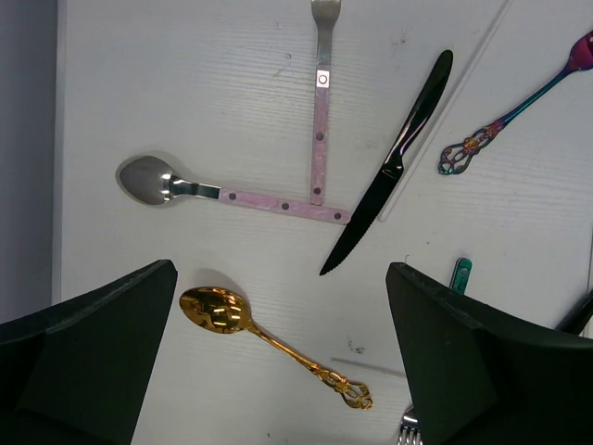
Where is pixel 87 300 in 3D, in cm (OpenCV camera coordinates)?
(-5.6, 2.0, 9.8)

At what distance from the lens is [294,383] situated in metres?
0.342

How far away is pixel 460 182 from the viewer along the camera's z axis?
12.33 inches

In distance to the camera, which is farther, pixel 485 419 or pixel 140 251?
pixel 140 251

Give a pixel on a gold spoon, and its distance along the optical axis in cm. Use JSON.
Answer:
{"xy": [216, 311], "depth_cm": 31.8}

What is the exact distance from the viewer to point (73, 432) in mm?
84

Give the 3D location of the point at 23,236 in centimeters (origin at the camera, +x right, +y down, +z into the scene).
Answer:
(-24.8, 0.8, 32.9)

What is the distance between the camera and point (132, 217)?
0.326 metres

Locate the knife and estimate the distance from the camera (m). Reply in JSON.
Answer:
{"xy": [394, 167], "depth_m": 0.311}

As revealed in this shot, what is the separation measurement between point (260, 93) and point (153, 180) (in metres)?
0.119

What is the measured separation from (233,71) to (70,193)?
18.3 cm

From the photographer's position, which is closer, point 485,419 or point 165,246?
point 485,419

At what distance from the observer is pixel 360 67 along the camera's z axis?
11.95 inches

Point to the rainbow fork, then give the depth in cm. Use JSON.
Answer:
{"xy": [510, 115], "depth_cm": 30.3}

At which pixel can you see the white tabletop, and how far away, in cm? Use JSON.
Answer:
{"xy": [184, 83], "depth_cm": 31.0}

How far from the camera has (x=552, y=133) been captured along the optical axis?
1.002 feet

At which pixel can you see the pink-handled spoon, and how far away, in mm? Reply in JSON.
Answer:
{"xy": [232, 197], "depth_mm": 319}

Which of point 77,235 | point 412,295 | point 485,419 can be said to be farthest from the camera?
point 77,235

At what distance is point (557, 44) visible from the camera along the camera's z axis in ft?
0.972

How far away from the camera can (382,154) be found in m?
0.312

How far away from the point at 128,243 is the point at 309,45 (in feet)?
0.775

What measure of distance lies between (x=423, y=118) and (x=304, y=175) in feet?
0.366
